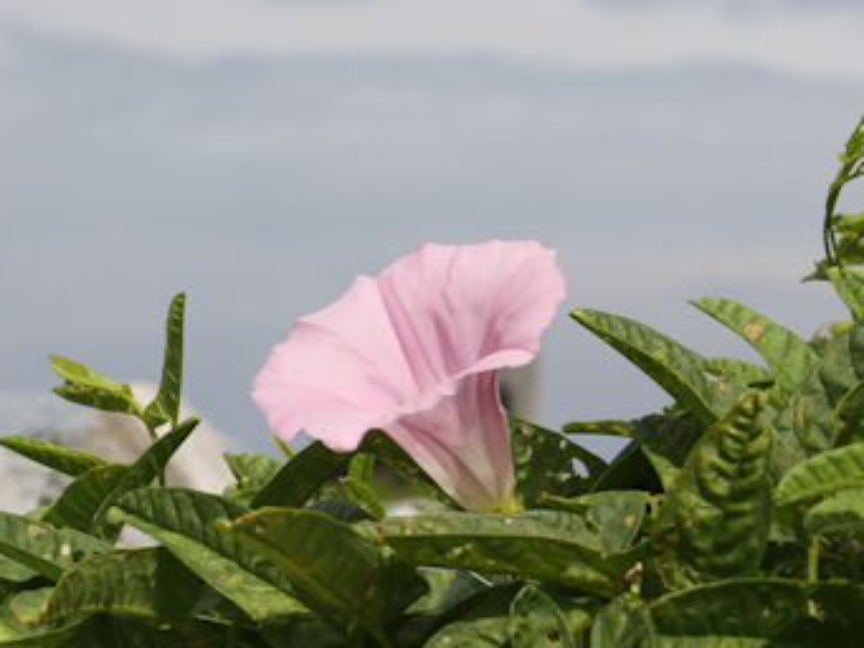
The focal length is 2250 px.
Say the depth of pixel (x=355, y=575). I need it in centimeters. Number only.
38.6
What's the range from the camera to the funnel-shaped bloom at pixel (x=421, y=360)? I need it in centimeters. Number only.
39.8
In this picture, how far from the camera is pixel (x=399, y=292)? I need it in centimeters. Number only.
39.9
